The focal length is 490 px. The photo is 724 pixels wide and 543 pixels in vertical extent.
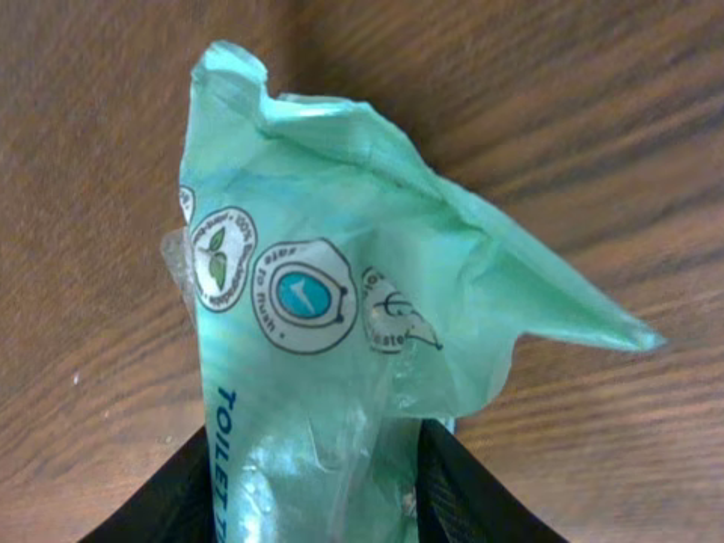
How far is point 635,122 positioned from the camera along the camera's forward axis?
0.078 metres

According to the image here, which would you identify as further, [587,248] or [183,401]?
[183,401]

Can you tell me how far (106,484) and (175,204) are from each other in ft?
0.409

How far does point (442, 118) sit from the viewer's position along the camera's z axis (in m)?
0.090

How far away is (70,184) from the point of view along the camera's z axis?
0.460 ft

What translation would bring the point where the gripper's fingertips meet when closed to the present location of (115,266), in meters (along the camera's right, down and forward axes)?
(-0.066, -0.035, 0.046)

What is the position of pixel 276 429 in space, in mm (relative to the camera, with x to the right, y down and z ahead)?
(-12, 22, 68)

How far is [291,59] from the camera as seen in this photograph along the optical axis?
0.099 meters

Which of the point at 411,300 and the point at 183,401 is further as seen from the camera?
the point at 183,401

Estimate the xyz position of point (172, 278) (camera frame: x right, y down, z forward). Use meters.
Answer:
(-0.053, 0.002, 0.132)

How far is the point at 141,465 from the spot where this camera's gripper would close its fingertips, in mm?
105

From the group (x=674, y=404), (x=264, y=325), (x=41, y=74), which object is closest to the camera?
(x=264, y=325)

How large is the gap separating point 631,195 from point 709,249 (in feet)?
0.046

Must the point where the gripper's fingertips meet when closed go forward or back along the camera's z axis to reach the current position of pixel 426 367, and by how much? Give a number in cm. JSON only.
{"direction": "back", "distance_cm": 1.7}

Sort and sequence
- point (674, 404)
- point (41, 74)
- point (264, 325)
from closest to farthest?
point (264, 325) → point (674, 404) → point (41, 74)

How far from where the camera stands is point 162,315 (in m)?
0.138

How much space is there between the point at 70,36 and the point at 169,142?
0.042 metres

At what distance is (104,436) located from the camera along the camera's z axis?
0.560ft

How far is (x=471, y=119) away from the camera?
0.290ft

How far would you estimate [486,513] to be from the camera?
61 mm

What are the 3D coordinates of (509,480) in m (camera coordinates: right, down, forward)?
(0.031, 0.044, 0.106)

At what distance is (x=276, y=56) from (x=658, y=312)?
8.6cm

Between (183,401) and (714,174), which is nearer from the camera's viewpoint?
(714,174)

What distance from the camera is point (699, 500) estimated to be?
9.1cm

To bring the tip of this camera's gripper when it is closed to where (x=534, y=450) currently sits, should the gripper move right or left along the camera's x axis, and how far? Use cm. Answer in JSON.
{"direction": "right", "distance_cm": 4.3}

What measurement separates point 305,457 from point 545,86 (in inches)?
2.72
